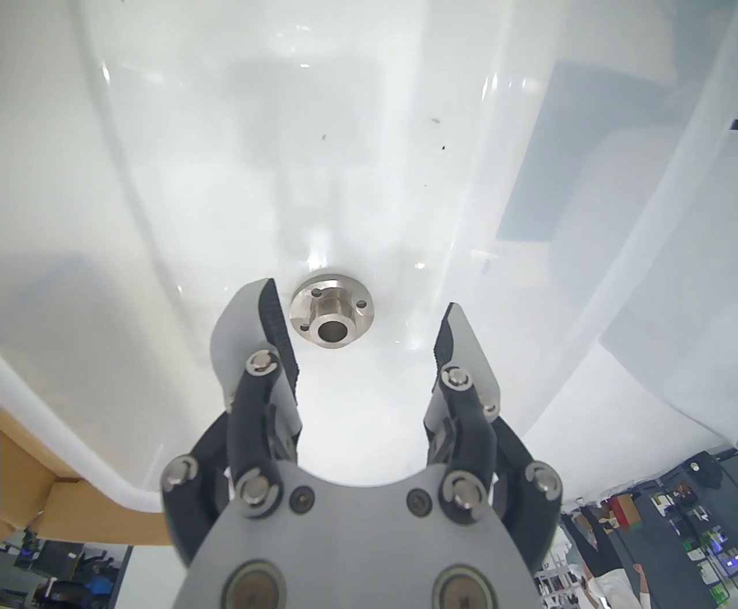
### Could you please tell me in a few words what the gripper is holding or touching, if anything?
Nothing; its jaws are open.

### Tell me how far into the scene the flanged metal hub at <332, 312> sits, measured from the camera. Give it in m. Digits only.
0.16

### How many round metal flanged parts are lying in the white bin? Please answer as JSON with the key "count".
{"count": 1}

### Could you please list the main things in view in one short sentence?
A two-fingered gripper, a round metal flanged part, a white bin, some brown cardboard and part of a room with a person are in view.

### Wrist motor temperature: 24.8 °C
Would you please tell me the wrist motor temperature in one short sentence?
The wrist motor temperature is 24.8 °C.

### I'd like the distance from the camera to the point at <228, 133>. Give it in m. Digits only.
0.12

